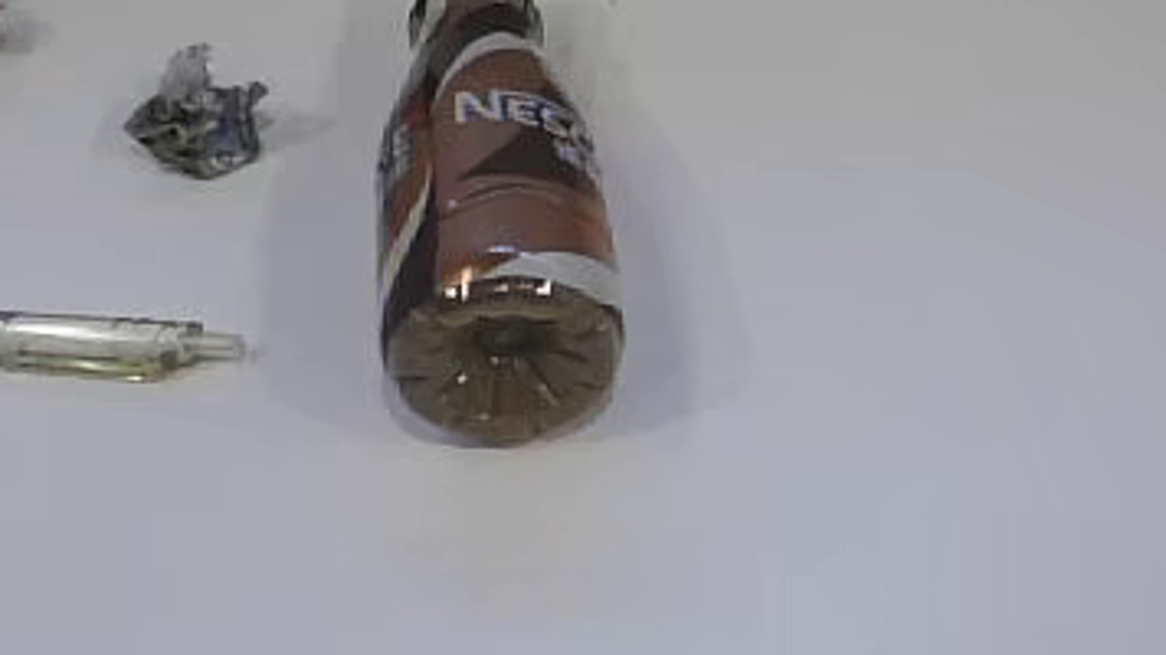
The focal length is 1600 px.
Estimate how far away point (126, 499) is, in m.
0.39
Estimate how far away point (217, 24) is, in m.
0.50
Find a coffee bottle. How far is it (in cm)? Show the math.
Pixel: (499, 266)
Endpoints: (381, 189), (597, 189)
Size in the image = 597 - 381 = 216 px
Real size ≈ 5.3 cm
Distance = focal length × real size / size in the image = 1600 × 5.3 / 216 = 39.3 cm
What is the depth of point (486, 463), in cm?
40.0
